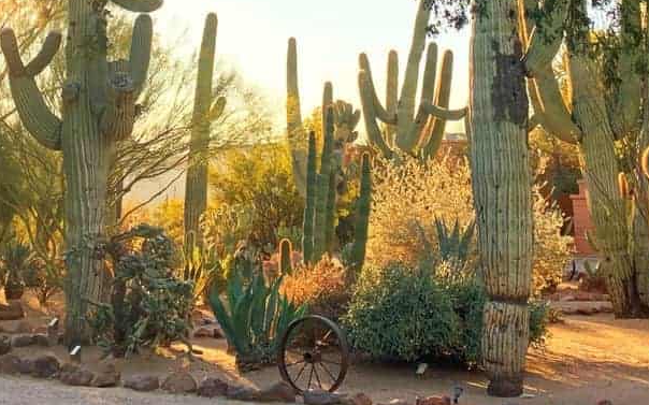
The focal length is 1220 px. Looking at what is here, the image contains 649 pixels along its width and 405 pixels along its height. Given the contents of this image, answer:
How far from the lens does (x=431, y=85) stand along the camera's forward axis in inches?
1070

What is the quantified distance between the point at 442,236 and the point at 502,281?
9.31 ft

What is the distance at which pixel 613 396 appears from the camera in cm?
1088

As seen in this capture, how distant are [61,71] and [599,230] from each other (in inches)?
365

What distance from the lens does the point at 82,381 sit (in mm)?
11295

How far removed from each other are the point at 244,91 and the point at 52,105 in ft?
12.4

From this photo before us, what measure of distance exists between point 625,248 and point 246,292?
798 cm

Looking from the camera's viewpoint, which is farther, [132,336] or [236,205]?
[236,205]

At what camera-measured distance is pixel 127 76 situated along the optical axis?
46.1 feet

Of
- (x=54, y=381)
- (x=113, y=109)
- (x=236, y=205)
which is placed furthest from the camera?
(x=236, y=205)

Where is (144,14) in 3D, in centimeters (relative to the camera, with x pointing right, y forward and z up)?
(-227, 1521, 237)

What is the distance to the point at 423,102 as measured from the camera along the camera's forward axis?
26812mm

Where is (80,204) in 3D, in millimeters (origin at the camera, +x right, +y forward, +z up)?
(-2868, 14176, -29)

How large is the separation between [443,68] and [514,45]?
13.1 m

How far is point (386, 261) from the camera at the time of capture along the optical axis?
14928 millimetres

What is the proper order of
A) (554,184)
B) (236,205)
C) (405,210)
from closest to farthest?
(405,210), (236,205), (554,184)

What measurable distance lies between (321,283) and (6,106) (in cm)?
1054

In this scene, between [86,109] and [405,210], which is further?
[405,210]

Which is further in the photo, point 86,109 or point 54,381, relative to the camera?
point 86,109

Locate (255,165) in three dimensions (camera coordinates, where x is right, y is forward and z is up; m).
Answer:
(-1.50, 26.33, 0.79)

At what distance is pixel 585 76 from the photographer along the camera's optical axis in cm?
1924

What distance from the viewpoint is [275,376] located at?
39.0 ft

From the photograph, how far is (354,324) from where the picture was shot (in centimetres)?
1244
